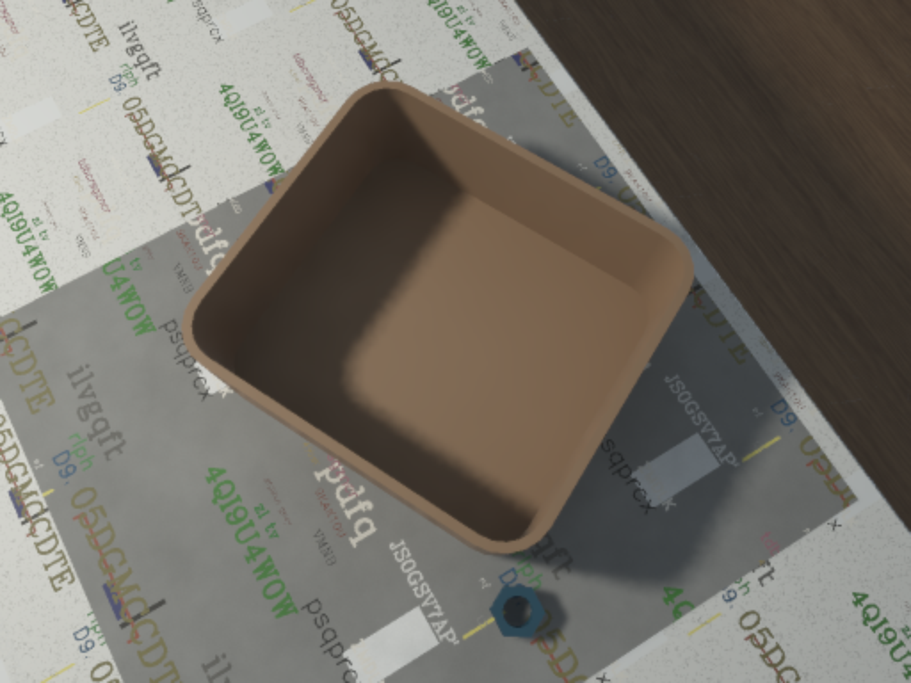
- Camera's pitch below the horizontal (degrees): 74
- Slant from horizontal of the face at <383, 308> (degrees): 0
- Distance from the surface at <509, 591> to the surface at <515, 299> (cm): 17
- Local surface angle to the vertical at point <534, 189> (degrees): 0
